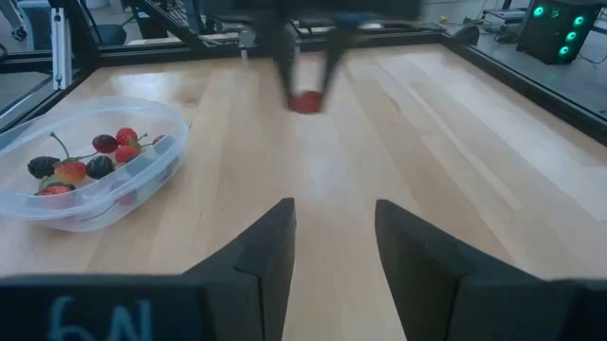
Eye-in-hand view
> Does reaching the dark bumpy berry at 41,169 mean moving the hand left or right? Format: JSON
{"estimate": "left"}
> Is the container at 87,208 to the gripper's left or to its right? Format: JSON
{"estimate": "left"}
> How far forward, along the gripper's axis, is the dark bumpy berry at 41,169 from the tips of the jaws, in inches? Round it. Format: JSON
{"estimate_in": 8}
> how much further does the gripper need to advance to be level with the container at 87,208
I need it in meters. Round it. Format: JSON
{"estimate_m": 0.12}
